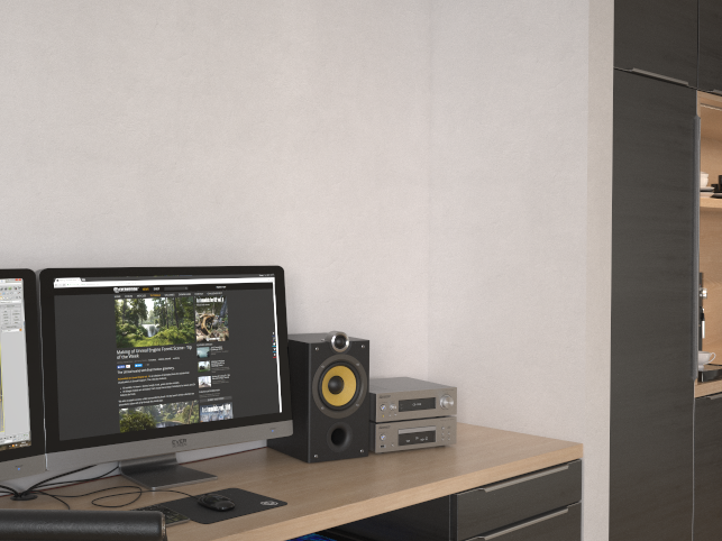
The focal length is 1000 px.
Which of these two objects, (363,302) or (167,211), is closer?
(167,211)

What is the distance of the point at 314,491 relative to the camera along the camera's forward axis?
2.42 meters

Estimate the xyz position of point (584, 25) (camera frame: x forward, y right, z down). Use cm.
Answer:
(303, 67, -74)

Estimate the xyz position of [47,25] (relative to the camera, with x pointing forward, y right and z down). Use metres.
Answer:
(2.34, -0.75, -0.59)

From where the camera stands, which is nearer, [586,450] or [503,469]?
[503,469]

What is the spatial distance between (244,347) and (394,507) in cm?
57

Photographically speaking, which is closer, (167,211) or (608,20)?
(167,211)

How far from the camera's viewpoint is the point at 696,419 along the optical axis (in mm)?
3634

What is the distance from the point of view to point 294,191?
9.72ft

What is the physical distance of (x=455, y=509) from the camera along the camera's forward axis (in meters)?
2.61

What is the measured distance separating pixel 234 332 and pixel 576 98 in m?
1.28

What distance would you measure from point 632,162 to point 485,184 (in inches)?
18.5

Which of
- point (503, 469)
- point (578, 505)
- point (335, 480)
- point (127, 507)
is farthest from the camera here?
point (578, 505)

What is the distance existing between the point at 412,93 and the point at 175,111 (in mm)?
1005

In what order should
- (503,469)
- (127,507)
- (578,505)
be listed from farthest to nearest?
(578,505)
(503,469)
(127,507)

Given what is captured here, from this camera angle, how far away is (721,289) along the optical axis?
17.1ft

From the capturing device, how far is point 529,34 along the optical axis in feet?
10.4

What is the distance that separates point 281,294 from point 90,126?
0.68 metres

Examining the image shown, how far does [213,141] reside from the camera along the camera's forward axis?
2730mm

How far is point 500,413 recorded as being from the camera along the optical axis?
3.26 m

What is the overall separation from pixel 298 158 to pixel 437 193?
64cm

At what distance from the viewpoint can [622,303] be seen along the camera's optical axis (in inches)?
127

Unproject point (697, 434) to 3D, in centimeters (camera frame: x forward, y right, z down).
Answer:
(364, 119, 58)
